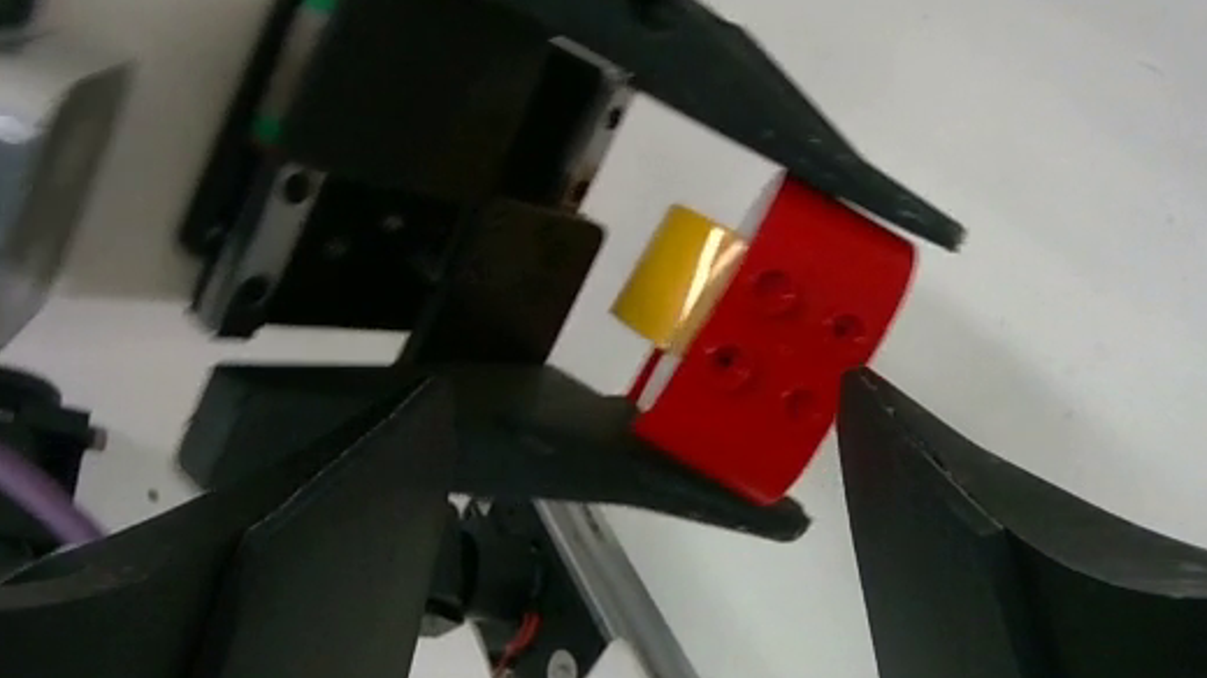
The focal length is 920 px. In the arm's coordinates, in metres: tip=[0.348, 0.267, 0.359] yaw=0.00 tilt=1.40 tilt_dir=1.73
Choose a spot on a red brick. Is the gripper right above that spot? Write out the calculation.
Red brick: at (781, 335)
Spot straight below the gripper: (790, 437)
Offset right in the picture ≈ 0.004 m
Offset up in the picture ≈ 0.017 m
Picture right, in the arm's axes = (cos(yaw), sin(yaw)) = (cos(0.00), sin(0.00)) = (1.000, 0.000)
Picture up, in the arm's axes = (-sin(yaw), cos(yaw)) = (0.000, 1.000)
Move = offset right × picture right + offset up × picture up = 0.004 × (1.000, 0.000) + 0.017 × (0.000, 1.000) = (0.004, 0.017) m
Target = tip + move = (0.348, 0.267) + (0.004, 0.017) = (0.352, 0.284) m
Distance to move = √(0.004² + 0.017²) = 0.017 m
Lined up (within 0.02 m)? 0.017 < 0.02, so yes
